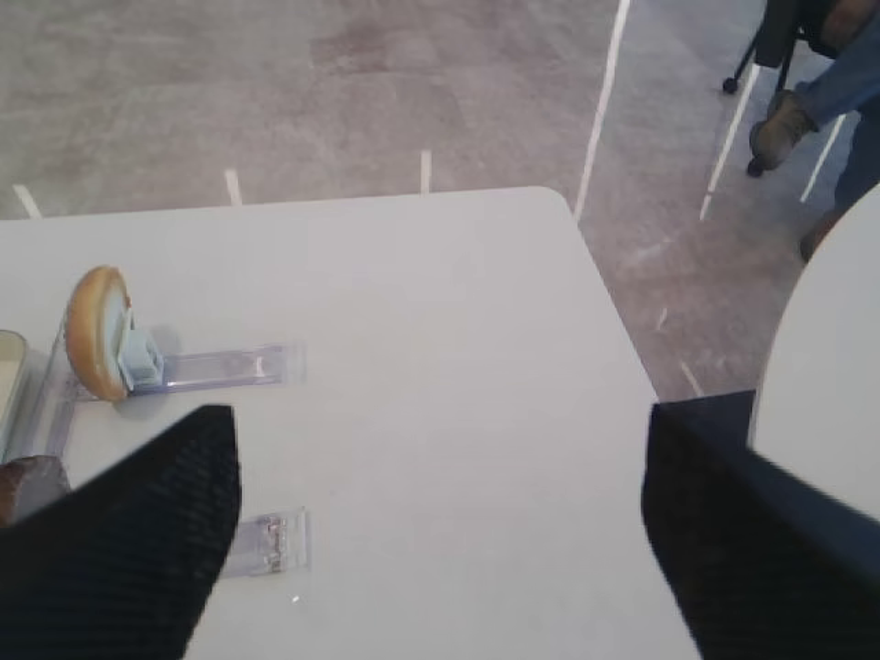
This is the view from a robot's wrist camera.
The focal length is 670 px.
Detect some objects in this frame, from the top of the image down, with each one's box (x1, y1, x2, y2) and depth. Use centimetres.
black office chair: [722, 0, 837, 177]; 180.2 cm
white round table: [752, 186, 880, 520]; 58.9 cm
bread bun: [65, 265, 131, 402]; 44.3 cm

